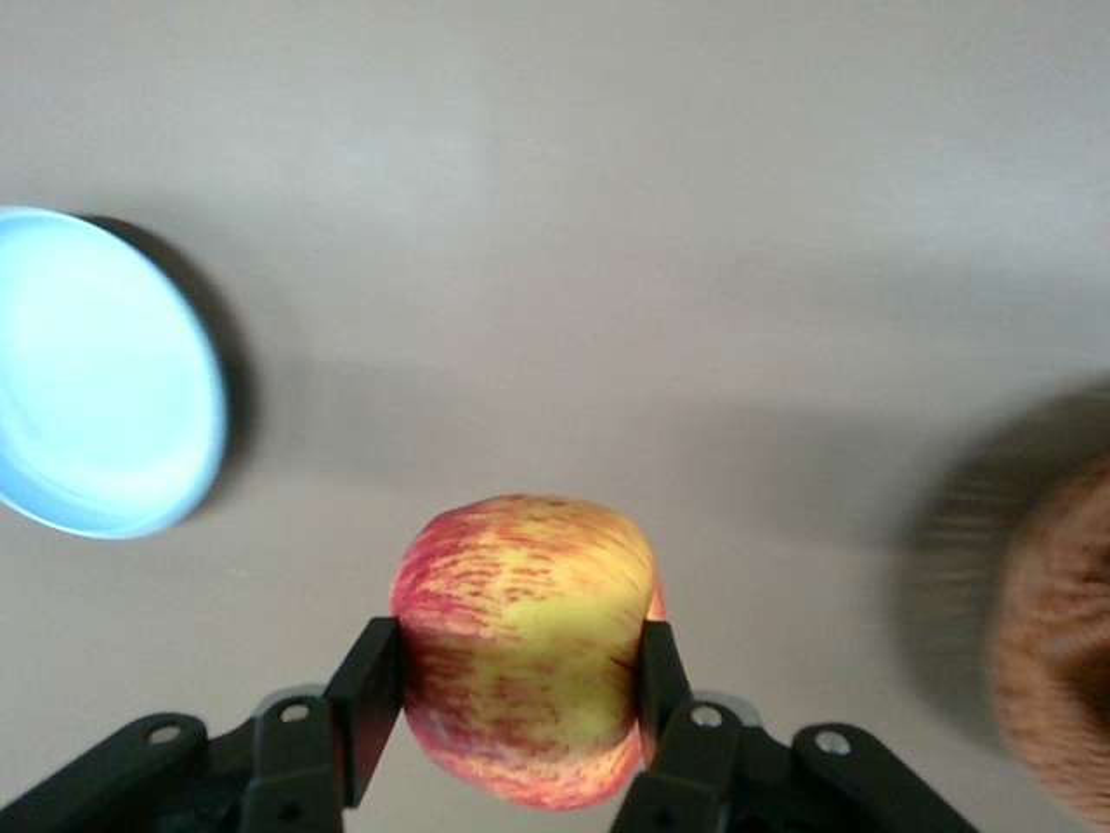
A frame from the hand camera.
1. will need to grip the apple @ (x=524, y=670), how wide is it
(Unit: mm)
About 50 mm.
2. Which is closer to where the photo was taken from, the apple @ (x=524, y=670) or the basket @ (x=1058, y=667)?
The apple.
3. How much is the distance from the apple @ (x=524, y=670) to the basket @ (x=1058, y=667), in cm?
Estimated: 35.6 cm.
